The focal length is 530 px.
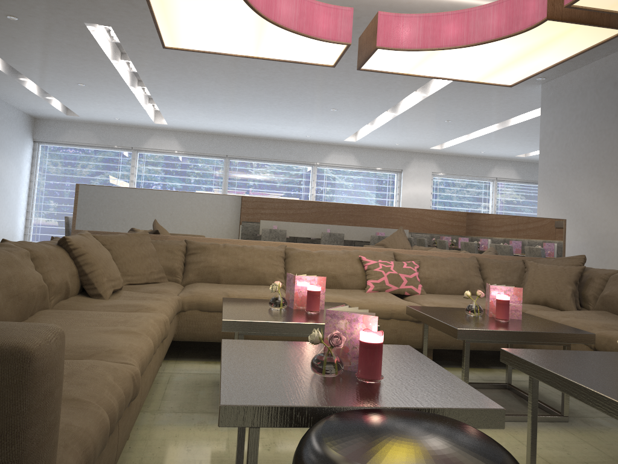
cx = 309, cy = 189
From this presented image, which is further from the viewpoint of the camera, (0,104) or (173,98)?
(0,104)

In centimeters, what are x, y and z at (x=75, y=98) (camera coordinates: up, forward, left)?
(136, 792, 347)

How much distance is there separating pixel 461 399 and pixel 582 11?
218 centimetres

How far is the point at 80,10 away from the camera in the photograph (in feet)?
14.7

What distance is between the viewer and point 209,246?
3.59m

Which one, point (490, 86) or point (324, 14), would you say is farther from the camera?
point (490, 86)

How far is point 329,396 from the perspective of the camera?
1249 millimetres

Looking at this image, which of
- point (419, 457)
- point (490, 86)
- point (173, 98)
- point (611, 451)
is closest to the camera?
point (419, 457)

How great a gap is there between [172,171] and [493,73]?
7.81 m

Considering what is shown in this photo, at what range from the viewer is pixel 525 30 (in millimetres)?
2775

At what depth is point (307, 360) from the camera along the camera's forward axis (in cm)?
157

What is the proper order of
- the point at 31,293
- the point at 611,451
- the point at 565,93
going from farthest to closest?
the point at 565,93, the point at 611,451, the point at 31,293

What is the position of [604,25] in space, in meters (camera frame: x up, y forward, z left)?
(0.82, 2.66, -1.47)

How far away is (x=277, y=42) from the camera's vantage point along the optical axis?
3228mm

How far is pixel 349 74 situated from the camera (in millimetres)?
5805

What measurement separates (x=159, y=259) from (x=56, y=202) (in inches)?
297

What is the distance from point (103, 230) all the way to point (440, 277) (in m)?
2.39

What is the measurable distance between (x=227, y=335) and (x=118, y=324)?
1.11 m

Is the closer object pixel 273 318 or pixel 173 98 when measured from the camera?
pixel 273 318

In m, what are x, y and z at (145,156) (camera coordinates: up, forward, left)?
(0.64, 10.27, 3.14)

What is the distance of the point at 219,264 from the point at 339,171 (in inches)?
295

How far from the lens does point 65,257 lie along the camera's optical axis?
254 cm

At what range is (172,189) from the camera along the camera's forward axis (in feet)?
33.8
